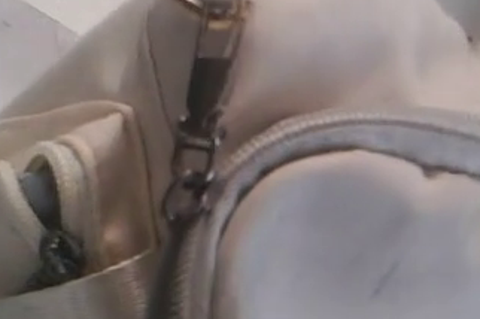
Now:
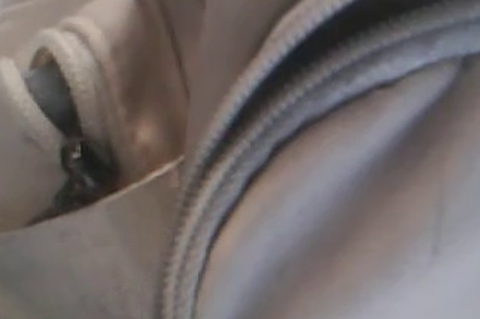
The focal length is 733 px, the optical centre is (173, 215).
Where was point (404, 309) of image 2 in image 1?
out of view
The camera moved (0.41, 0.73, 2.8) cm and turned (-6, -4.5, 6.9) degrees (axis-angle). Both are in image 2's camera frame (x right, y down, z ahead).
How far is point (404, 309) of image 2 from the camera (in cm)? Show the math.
Same point in image 1: out of view, so can't triangulate
Estimated depth: about 14.5 cm
